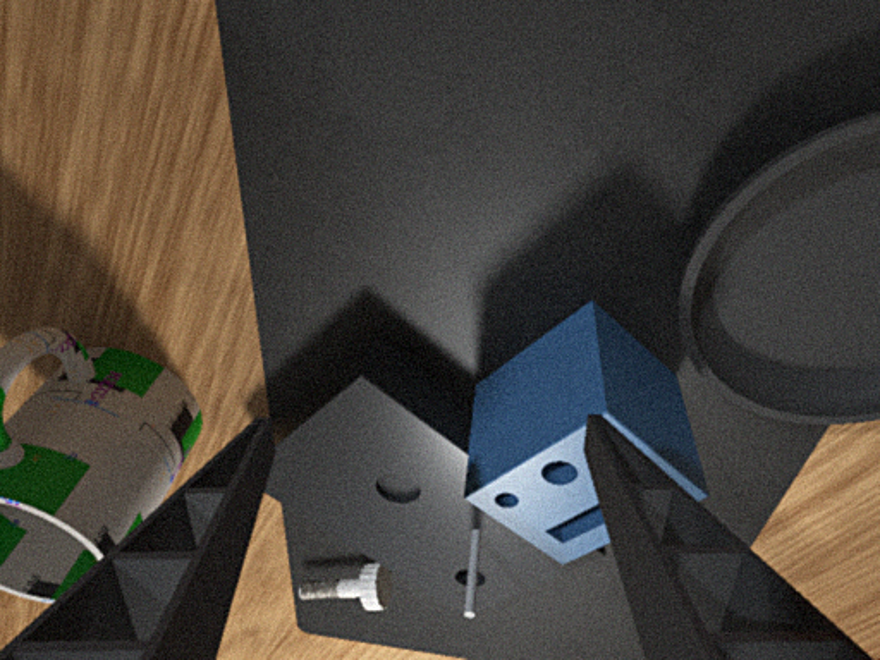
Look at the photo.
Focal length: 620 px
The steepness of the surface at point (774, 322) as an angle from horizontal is 0°.
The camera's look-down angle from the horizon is 52°.
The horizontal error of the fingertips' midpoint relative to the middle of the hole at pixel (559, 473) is 6.5cm.
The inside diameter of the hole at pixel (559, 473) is 1.2cm.
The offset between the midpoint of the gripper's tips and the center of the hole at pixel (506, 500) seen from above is 7.4cm.
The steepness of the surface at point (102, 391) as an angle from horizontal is 89°.
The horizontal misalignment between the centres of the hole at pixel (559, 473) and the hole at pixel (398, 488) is 8.4cm.
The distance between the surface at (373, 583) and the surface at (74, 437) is 17.2cm.
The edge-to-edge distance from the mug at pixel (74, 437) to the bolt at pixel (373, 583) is 10.7cm.
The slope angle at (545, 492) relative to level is 1°.
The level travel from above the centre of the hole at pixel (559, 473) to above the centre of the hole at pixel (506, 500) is 2.3cm.
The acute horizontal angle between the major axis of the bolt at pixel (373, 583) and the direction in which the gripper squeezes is 18°.
